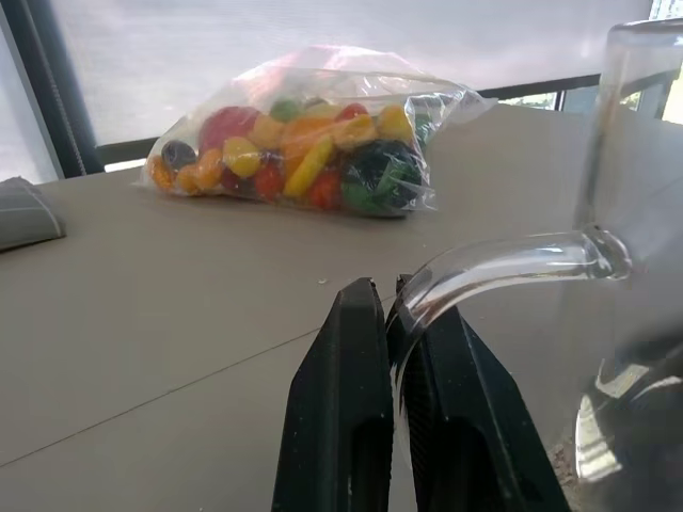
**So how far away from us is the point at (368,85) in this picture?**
41.0 cm

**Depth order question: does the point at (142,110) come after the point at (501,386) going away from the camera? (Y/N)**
Y

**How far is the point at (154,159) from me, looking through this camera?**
36.6 cm

